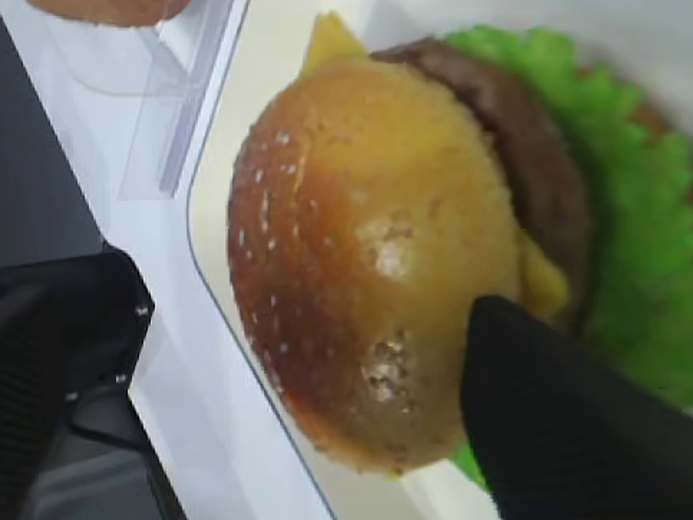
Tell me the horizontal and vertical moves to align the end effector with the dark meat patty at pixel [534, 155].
Right 5.3 cm and up 2.2 cm.

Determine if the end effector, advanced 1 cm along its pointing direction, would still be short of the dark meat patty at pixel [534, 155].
Yes.

